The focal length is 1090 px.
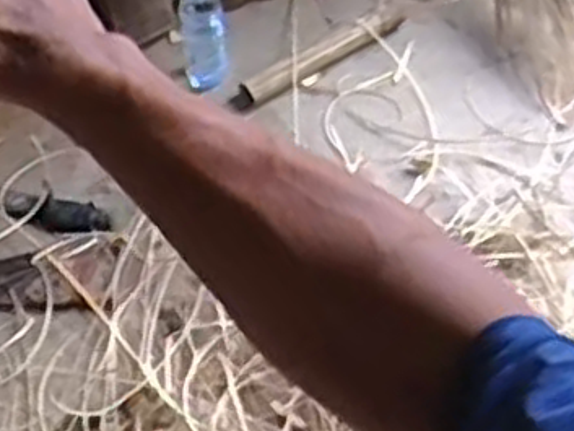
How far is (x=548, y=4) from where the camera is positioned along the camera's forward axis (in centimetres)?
170.1

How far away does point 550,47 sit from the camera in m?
1.722

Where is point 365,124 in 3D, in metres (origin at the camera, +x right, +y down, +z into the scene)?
(0.119, -0.140, 1.655)

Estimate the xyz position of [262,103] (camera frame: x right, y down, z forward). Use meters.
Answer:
(-0.039, -0.177, 1.702)

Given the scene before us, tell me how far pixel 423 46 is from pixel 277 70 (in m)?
0.241

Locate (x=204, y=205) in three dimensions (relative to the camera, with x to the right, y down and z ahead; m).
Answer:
(-0.034, -0.004, 0.445)

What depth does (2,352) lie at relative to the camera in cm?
148.2

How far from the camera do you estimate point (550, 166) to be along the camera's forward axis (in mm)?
1620

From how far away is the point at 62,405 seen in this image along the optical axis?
142.2 centimetres

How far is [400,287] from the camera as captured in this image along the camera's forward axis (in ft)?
1.304

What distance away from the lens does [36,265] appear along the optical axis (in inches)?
60.27

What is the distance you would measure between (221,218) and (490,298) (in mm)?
113

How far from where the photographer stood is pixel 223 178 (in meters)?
0.437

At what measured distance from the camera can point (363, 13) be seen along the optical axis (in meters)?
1.765

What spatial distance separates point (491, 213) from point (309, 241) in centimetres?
115.5
